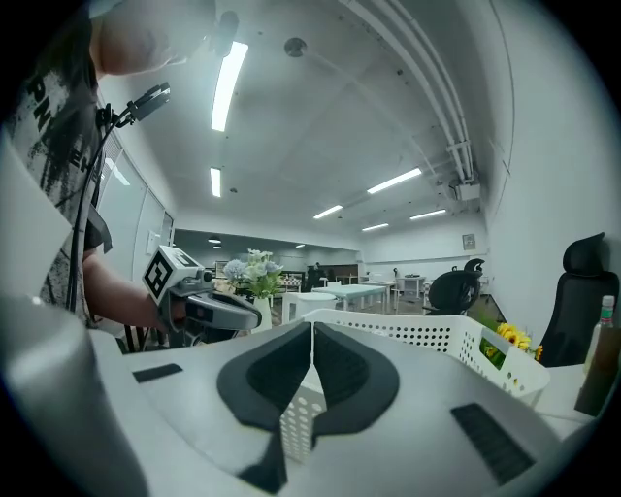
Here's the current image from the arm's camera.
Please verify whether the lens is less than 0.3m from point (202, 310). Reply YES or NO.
YES
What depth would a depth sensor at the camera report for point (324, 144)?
About 2.81m from the camera.
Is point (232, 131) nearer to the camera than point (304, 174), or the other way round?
The nearer one is point (232, 131).
